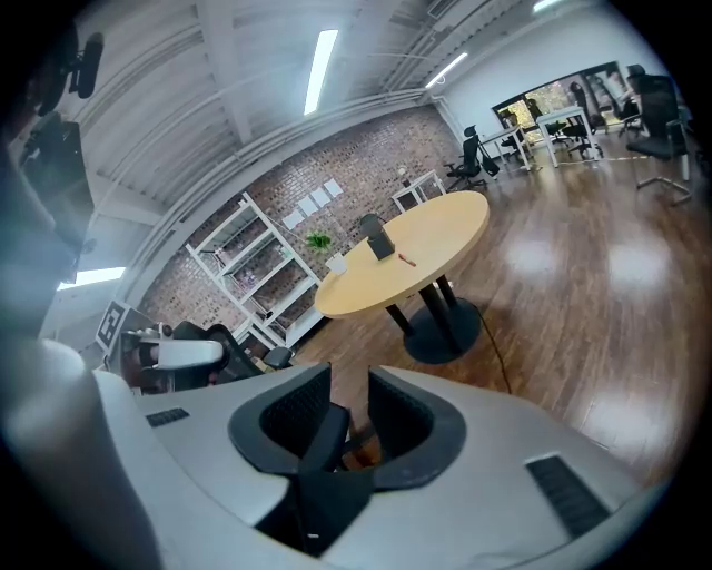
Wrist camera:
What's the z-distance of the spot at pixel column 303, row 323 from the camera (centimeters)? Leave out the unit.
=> 223.1
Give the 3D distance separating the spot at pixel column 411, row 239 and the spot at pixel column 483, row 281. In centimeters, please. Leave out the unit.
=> 89.2
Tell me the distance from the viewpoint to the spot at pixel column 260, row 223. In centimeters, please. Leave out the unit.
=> 213.9
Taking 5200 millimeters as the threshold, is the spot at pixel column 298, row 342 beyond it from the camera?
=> No
